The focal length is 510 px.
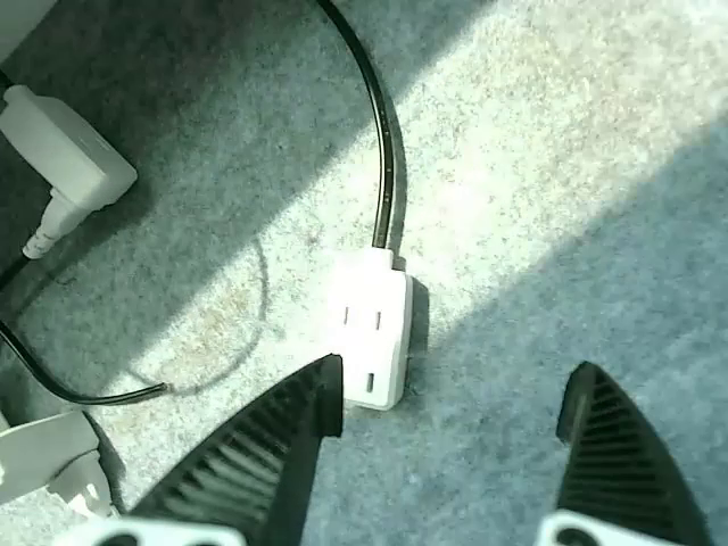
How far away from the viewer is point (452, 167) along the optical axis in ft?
0.64

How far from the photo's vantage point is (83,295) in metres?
0.24

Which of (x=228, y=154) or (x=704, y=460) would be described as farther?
(x=228, y=154)

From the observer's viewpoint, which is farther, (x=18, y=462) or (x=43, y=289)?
(x=43, y=289)

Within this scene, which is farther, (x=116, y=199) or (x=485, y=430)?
(x=116, y=199)

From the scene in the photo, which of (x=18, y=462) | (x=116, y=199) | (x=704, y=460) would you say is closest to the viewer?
(x=704, y=460)

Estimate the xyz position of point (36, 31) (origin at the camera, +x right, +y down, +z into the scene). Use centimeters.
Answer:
(-17.3, -12.3, 25.9)

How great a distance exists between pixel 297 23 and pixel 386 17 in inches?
1.53

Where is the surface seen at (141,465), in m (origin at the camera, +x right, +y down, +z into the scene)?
(-0.105, 0.086, 0.231)

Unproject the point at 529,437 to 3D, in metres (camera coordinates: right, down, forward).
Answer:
(0.054, 0.058, 0.182)

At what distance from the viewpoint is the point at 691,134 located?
0.17 meters

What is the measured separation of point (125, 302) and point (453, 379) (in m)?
0.15

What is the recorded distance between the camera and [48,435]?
0.721 ft

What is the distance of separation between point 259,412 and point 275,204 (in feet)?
0.43

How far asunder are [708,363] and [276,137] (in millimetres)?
180

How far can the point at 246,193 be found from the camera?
220 millimetres

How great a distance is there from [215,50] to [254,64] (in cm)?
2.1

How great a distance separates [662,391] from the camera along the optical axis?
0.558ft

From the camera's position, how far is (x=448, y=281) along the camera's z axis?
0.19 meters

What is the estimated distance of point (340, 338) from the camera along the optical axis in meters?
0.18

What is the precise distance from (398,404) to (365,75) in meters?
0.13

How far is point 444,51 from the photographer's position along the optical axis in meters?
0.20

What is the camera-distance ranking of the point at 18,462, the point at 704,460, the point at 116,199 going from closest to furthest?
the point at 704,460
the point at 18,462
the point at 116,199
